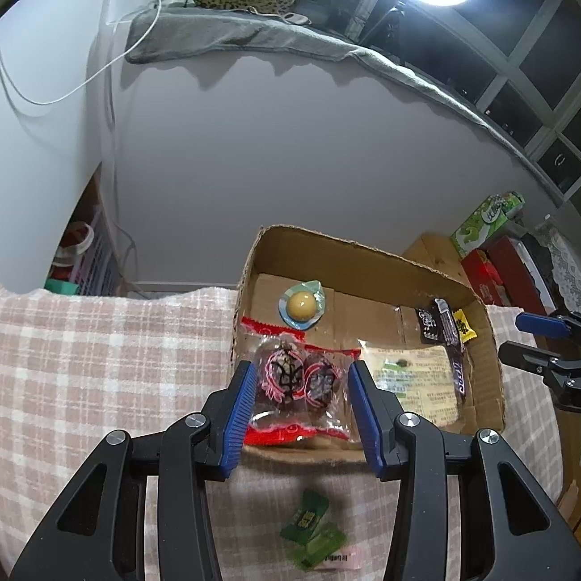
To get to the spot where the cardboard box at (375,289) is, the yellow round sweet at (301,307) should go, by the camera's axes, 3 in right, 1 in up and 2 in forward.
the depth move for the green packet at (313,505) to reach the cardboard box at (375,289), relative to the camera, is farther
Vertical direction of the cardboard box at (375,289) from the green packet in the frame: up
